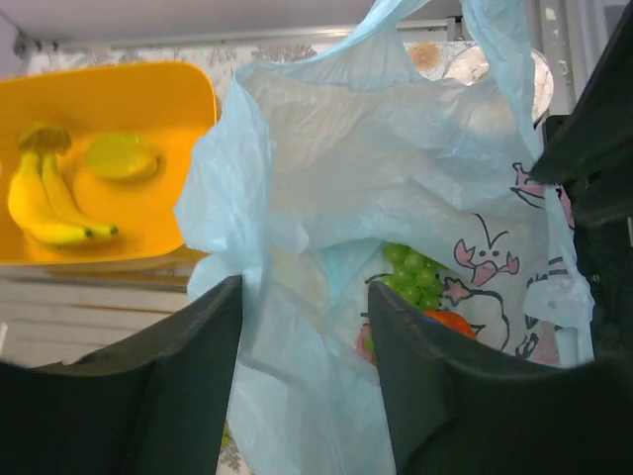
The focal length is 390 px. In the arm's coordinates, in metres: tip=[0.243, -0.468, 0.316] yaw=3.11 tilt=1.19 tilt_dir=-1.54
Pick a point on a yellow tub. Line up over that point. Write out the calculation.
Yellow tub: pixel (163, 101)
Spot straight below the gripper: (344, 336)
Offset right in the picture ~ -0.203 m
Offset up in the picture ~ 0.265 m
Picture right, in the arm's axes = (cos(yaw), sin(yaw)) = (cos(3.11), sin(3.11)) = (-1.000, 0.032)
Picture up, in the arm's axes = (-sin(yaw), cos(yaw)) = (-0.032, -1.000)
Move = offset right * picture right + offset up * picture up = -0.203 * (-1.000, 0.032) + 0.265 * (-0.032, -1.000) = (0.195, -0.271) m
Target = tip + move = (0.243, -0.468) + (0.195, -0.271) = (0.438, -0.739) m
Length of the move = sqrt(0.195**2 + (-0.271)**2) = 0.334 m
Lined up to begin with (within 0.02 m)? 0.334 >= 0.02, so no
